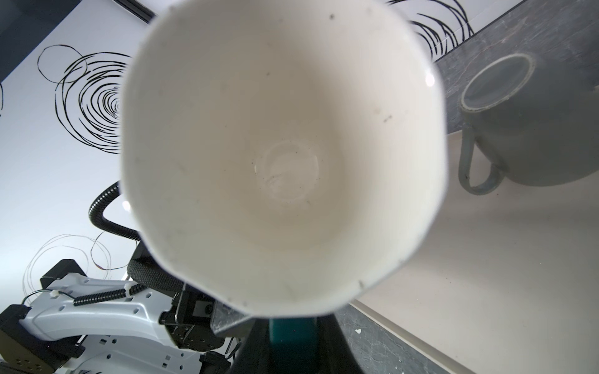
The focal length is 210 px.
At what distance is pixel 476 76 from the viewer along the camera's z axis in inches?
7.78

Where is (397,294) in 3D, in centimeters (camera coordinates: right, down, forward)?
(14.0, 13.5, 27.9)

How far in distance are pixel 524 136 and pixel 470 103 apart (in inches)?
1.86

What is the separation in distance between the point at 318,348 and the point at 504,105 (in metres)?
0.218

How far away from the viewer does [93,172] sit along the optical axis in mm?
651

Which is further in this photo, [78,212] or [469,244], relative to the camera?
[78,212]

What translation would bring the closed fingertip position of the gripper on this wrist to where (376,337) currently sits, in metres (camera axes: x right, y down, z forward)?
(0.110, 0.137, 0.183)

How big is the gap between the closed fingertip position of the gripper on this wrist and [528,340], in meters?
0.209

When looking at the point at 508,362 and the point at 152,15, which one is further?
the point at 152,15

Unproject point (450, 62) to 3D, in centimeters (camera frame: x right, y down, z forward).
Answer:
(31.0, -22.6, 40.9)

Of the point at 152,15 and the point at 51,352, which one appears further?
the point at 152,15

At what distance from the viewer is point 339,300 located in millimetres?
64

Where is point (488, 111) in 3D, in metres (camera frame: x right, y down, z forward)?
(0.164, -0.059, 0.175)

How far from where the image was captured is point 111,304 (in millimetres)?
250

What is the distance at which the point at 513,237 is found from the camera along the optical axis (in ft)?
0.664

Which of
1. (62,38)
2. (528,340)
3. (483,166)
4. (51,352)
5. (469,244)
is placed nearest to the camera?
(528,340)

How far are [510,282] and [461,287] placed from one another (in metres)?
0.041

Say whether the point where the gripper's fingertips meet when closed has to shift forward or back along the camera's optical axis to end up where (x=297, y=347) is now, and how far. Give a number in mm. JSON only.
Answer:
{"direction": "back", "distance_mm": 28}

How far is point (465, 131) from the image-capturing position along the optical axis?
0.201m

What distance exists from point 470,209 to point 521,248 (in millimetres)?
61

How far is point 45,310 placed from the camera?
0.248 m

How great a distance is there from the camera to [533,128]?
167 millimetres

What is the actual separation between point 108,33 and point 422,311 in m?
1.092

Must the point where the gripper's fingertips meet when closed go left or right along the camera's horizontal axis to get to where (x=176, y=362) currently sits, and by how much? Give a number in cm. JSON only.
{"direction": "left", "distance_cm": 20.8}

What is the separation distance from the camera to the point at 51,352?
0.283m

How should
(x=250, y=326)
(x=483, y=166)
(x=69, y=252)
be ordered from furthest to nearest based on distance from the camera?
1. (x=69, y=252)
2. (x=483, y=166)
3. (x=250, y=326)

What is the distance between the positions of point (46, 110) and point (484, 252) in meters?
1.059
